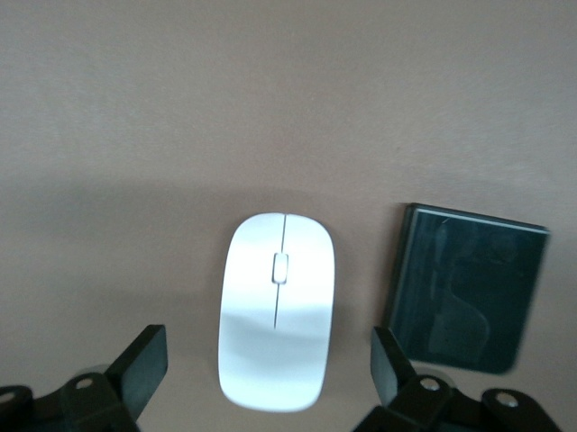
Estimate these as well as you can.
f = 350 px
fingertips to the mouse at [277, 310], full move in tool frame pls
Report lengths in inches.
Right 0.1 inches, then up 0.6 inches, then forward 0.5 inches

